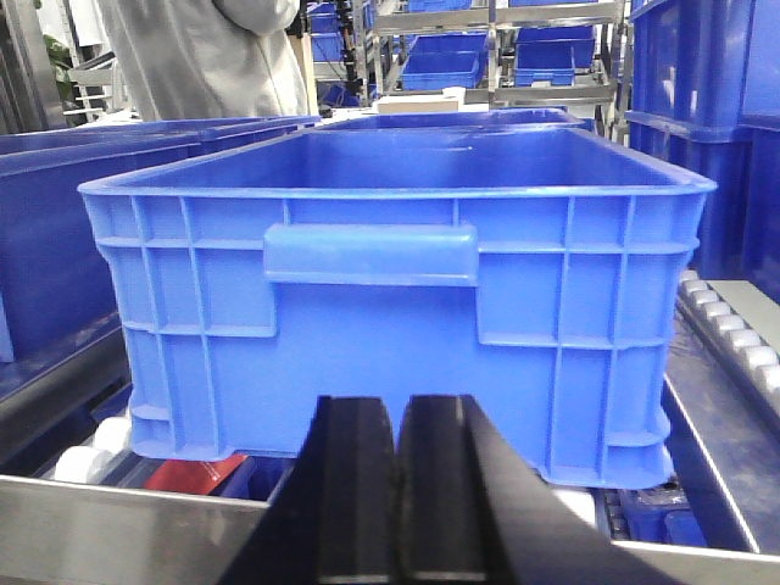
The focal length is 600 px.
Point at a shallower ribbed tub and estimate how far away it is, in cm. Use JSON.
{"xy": [402, 306], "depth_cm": 30.7}
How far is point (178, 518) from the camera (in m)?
0.294
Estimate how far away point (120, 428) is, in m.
0.393
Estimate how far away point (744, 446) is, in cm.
32.4
